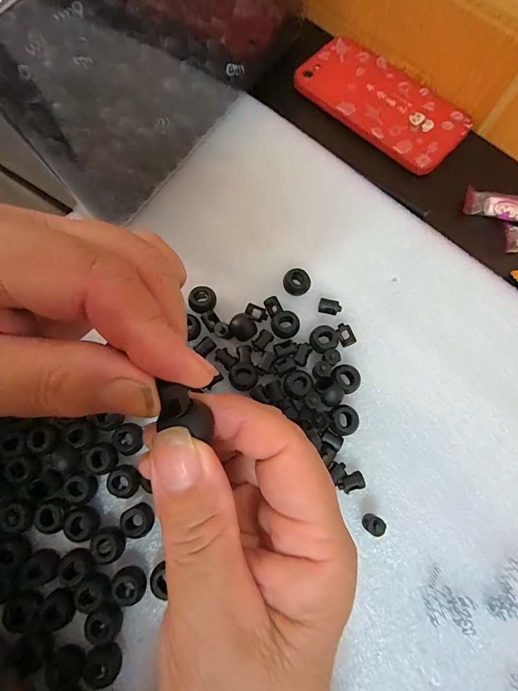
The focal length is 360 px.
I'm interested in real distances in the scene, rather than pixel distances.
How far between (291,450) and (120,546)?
14.0cm

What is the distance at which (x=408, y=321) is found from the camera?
0.239 meters

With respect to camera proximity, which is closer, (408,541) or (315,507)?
(315,507)

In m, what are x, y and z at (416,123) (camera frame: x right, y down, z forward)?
(0.125, -0.177, 0.283)

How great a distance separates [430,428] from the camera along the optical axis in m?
0.219

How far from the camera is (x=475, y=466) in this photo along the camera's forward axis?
0.700ft

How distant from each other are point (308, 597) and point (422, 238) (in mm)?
236

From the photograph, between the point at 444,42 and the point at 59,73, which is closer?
the point at 59,73

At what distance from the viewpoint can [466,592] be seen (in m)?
0.194

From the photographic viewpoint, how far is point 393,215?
259mm

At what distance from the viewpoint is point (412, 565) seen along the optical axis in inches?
7.81

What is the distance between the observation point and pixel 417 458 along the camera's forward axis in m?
0.215

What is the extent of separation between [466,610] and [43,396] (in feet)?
0.759

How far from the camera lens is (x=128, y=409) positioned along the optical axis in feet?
0.345

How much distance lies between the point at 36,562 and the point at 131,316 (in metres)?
0.172

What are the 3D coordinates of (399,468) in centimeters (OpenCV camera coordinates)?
(8.4, 7.3, 21.3)

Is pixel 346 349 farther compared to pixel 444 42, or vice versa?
pixel 444 42

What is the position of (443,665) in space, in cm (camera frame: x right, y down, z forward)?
(9.7, 16.8, 18.7)

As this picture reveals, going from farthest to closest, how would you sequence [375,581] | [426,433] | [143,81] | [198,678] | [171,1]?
[171,1]
[143,81]
[426,433]
[375,581]
[198,678]

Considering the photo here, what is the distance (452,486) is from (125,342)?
20.7 centimetres

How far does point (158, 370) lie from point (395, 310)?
0.617ft

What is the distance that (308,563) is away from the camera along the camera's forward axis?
106 mm

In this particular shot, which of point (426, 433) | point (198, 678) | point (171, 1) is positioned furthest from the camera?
point (171, 1)
